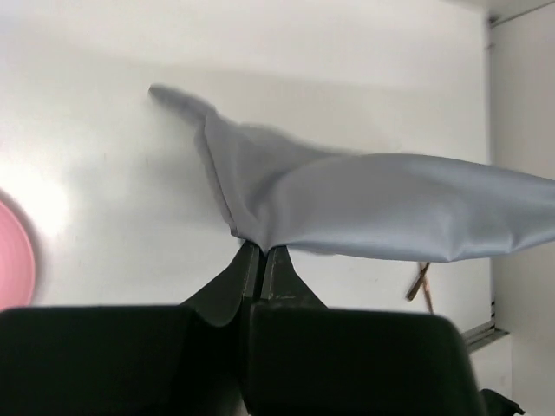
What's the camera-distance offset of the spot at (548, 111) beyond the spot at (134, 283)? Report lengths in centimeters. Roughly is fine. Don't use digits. Thirty-two centimetres.
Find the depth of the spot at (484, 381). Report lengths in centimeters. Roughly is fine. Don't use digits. Seventy-seven centimetres.
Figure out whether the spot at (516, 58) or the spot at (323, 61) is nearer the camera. The spot at (323, 61).
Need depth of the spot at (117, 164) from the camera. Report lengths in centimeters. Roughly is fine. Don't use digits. Thirty-nine centimetres.
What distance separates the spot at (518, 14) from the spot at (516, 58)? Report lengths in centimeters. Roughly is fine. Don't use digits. Nine centimetres.
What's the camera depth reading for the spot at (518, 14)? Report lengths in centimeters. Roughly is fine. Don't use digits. Seventy-five centimetres.
